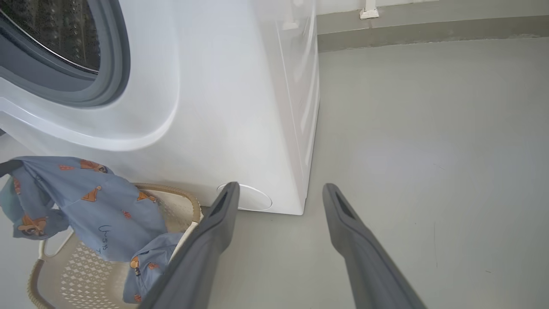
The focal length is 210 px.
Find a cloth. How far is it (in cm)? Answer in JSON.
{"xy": [111, 213], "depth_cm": 33.5}
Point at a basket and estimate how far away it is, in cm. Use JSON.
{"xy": [75, 280], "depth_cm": 37.0}
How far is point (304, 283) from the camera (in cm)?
35.3
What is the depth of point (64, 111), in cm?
33.5
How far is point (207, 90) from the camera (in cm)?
21.8
